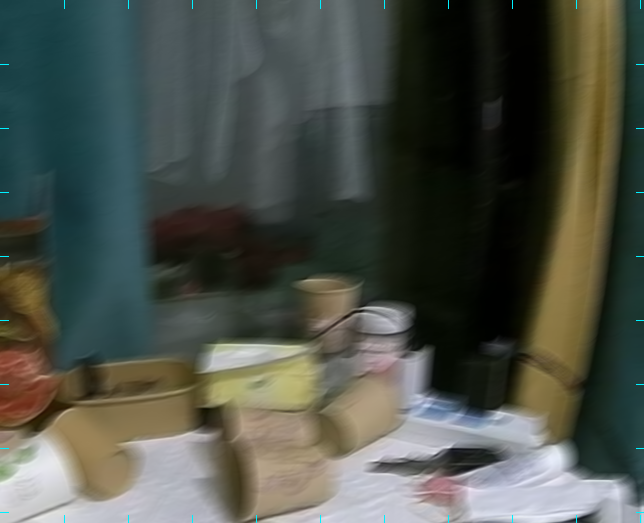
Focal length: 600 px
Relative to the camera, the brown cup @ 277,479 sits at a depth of 47.4 cm.
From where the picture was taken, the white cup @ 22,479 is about 44.1 cm away.
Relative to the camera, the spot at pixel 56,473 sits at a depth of 46.2 cm.
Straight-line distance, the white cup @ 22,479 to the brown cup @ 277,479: 22.2 cm.
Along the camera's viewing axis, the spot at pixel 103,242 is 65.4 cm out.
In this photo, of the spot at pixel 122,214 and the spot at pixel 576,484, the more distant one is the spot at pixel 122,214.
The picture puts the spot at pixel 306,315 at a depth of 78.1 cm.
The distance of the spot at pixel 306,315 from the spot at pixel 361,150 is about 79.2 cm.
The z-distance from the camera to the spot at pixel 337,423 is 59.8 cm.
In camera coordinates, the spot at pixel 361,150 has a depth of 148.2 cm.
